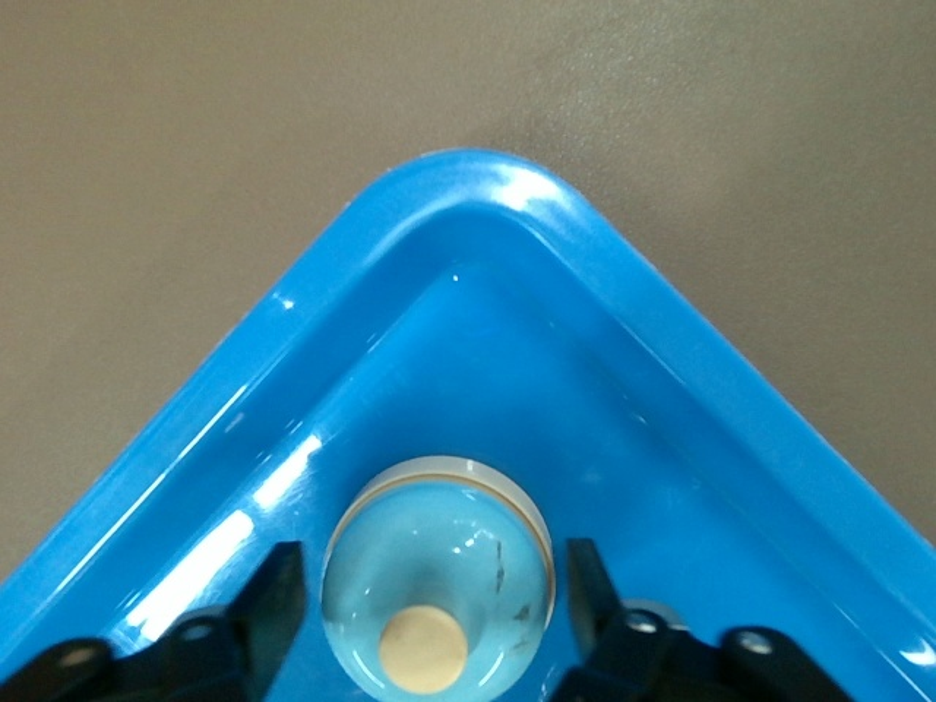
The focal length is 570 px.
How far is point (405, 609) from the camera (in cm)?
12.8
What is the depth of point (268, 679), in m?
0.12
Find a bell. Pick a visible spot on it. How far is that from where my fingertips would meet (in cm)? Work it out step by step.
Where the fingertips would meet: pixel (433, 559), depth ≈ 16.4 cm
Bell: pixel (440, 578), depth ≈ 13.2 cm
Ahead = object depth - fingertip depth = 13.2 - 16.4 = -3.2 cm
Right of the fingertips ≈ 0.4 cm
Down from the fingertips ≈ -0.7 cm
Total distance = sqrt(ahead^2 + right^2 + down^2) = sqrt((-3.2)^2 + 0.4^2 + (-0.7)^2) = 3.3 cm
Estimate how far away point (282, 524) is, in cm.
16.7
